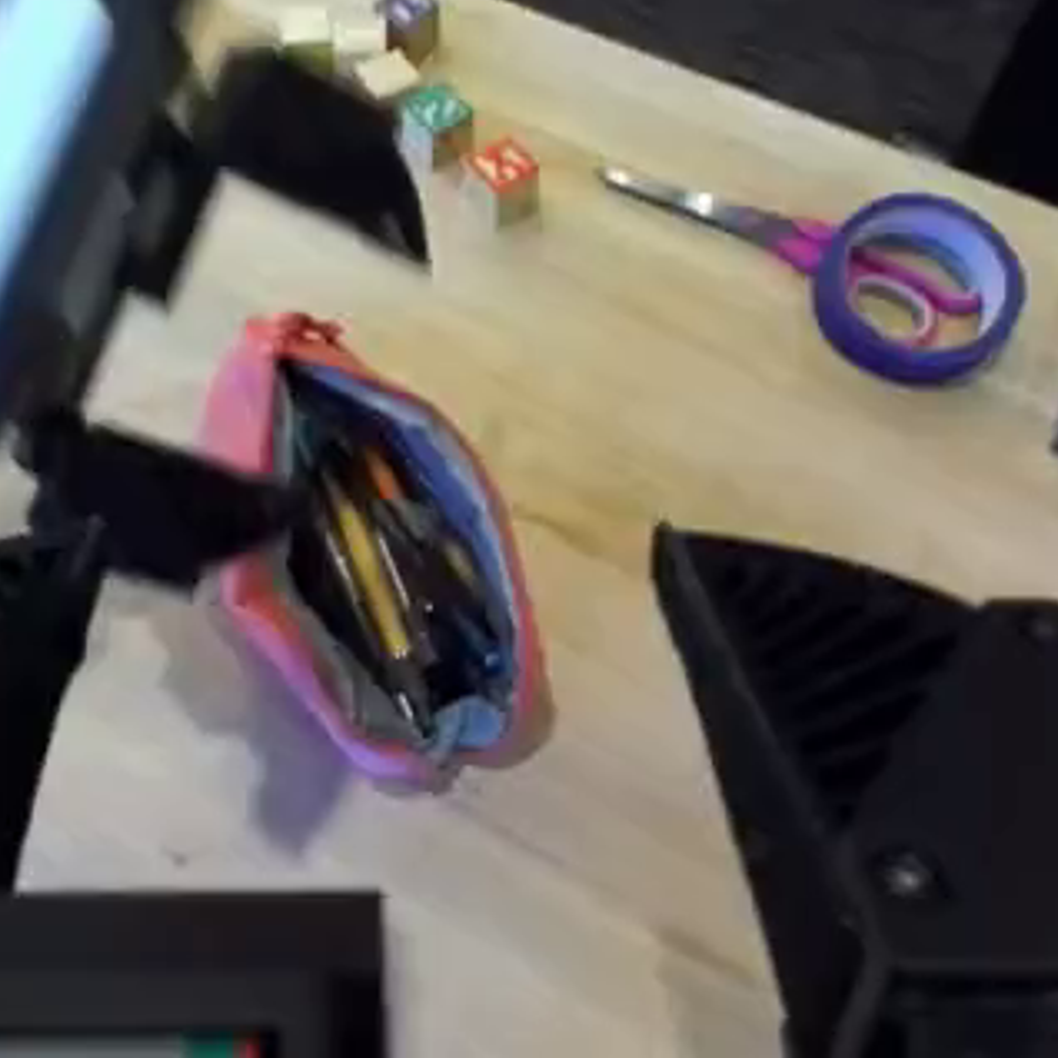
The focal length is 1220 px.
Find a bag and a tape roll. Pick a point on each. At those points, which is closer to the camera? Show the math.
Bag: at (304, 397), depth: about 53.4 cm
Tape roll: at (926, 224), depth: about 62.6 cm
Compare the depths: 53.4 < 62.6
Closer to the camera: bag
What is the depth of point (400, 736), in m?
0.48
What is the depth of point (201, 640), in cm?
56.1
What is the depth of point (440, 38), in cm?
74.7
